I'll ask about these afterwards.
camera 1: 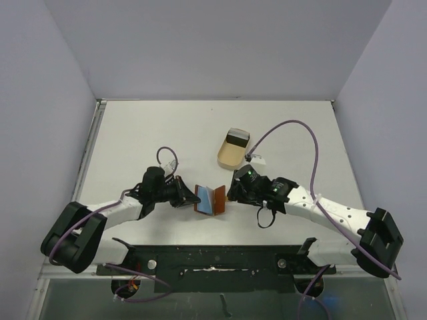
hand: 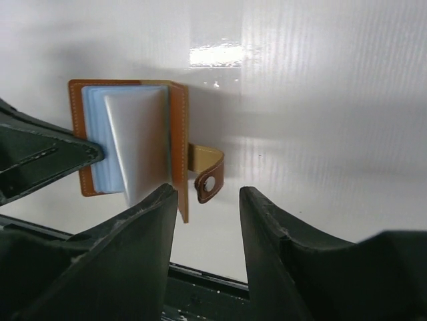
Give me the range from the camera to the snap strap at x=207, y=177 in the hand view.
Its depth is about 0.199 m.
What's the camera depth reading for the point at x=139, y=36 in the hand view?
About 0.250 m.
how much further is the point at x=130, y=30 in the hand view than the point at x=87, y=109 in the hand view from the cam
It's 0.042 m deeper.
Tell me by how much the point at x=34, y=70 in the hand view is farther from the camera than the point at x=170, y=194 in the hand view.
by 0.179 m
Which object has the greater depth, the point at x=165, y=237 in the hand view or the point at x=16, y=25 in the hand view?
The point at x=16, y=25 in the hand view is the farther one.
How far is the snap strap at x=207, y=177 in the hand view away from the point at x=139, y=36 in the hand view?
I'd say 0.156 m.
